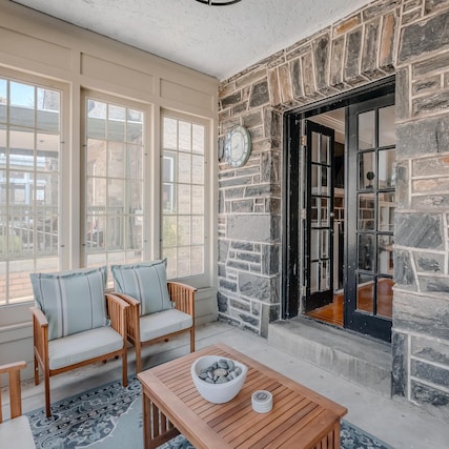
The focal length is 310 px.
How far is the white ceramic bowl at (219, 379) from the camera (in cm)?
148.1
